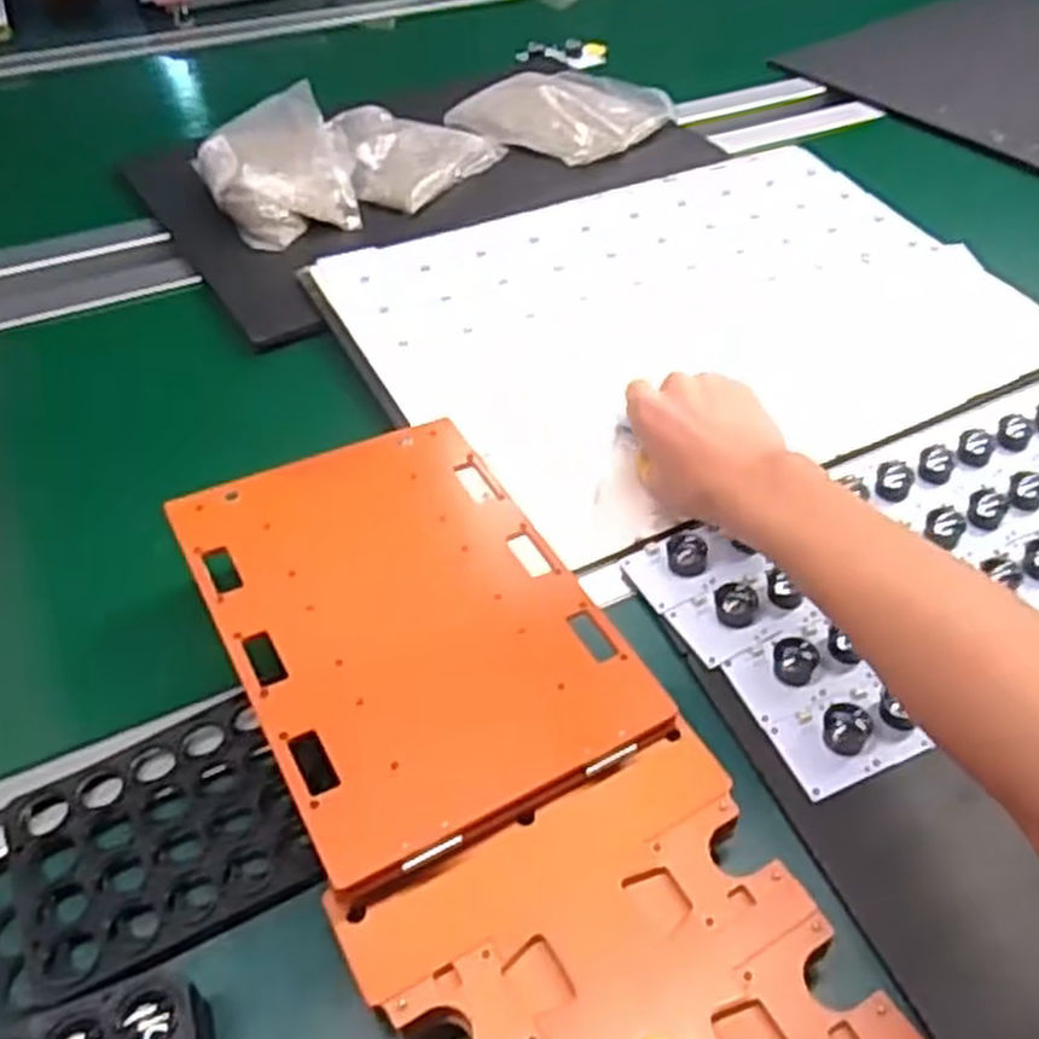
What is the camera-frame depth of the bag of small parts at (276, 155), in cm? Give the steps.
Opposite edges: (270, 95), (352, 230)
Real span across the view ≈ 13.5 cm
Apparent span = sqrt((352 - 270)^2 + (230 - 95)^2) = 158 px
Focal length ≈ 960 px
Depth = focal length * real span / apparent span = 960 * 13.5 / 158 = 82.0 cm
